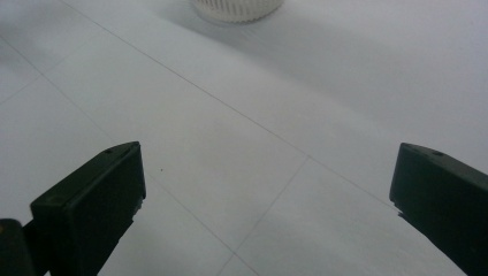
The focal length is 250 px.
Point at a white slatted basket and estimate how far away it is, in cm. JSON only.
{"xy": [234, 14], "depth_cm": 27.3}
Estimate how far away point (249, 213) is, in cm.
18.6
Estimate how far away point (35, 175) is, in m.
0.23
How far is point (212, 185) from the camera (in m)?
0.20
